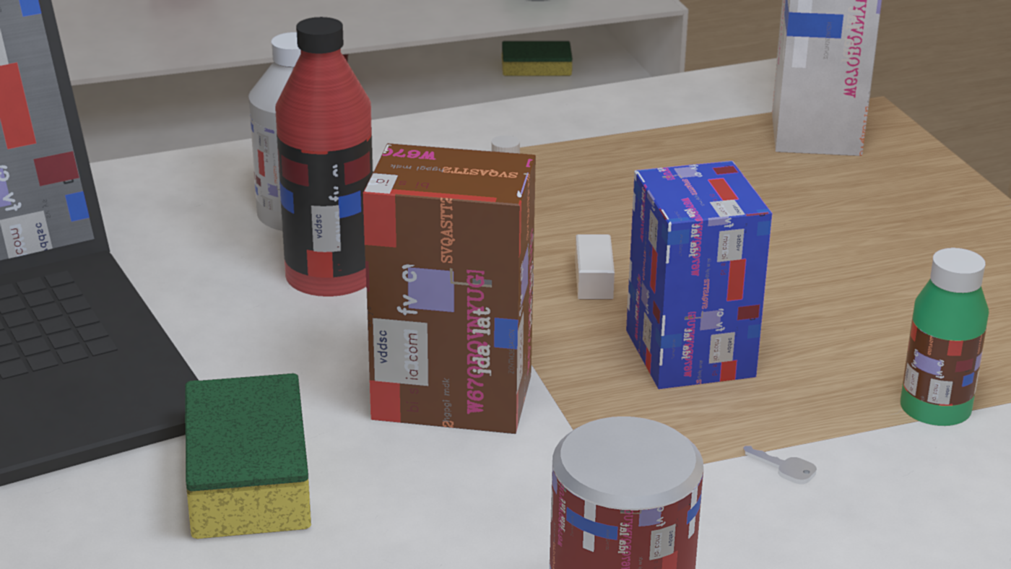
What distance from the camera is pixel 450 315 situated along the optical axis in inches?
40.93

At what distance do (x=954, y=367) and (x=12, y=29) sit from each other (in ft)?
2.154

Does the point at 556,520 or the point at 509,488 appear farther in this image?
the point at 509,488

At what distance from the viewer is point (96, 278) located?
1.207m

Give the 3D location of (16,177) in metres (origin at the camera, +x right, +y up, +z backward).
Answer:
(-0.332, 0.072, -1.213)

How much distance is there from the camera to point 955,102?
3.608 metres

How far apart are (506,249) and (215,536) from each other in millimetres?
227

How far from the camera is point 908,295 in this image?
122.1cm

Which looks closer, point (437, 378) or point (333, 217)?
point (437, 378)

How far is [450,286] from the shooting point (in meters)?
1.030

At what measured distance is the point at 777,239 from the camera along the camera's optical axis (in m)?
1.287

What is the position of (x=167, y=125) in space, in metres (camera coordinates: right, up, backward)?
(-0.429, 0.202, -2.266)

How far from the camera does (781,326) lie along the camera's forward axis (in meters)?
1.185

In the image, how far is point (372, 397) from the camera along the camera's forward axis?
107.8 cm

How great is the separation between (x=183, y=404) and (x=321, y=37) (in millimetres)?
248

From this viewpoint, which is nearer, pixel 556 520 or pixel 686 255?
pixel 556 520

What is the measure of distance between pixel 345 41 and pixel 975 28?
85.68 inches

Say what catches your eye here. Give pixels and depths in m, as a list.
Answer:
- bottle (946, 341): 1.057 m
- sponge (245, 456): 0.987 m
